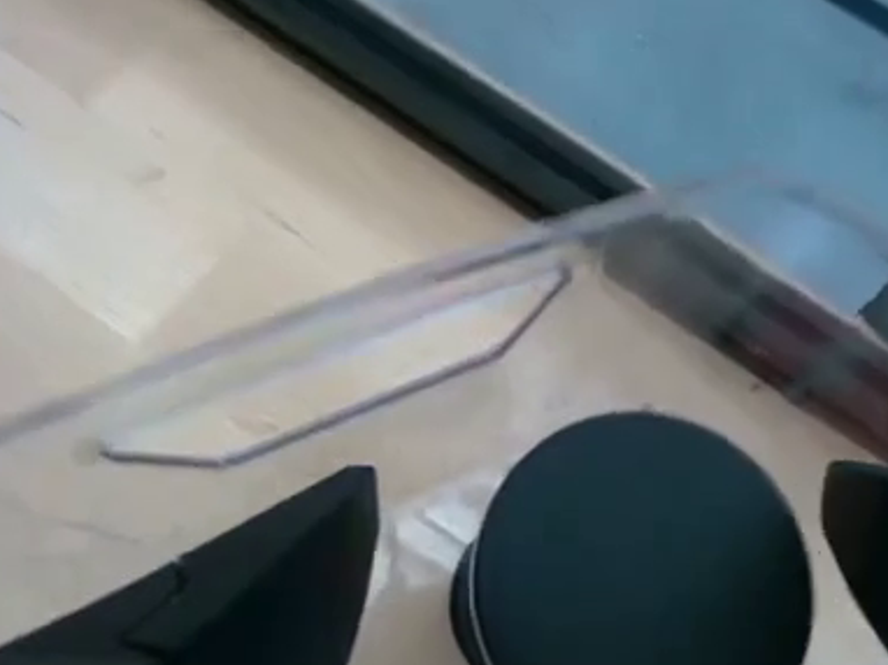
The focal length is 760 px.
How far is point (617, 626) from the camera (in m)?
0.10
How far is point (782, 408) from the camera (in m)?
0.22
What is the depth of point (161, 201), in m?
0.22
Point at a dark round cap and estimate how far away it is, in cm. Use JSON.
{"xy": [642, 568], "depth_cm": 10.0}
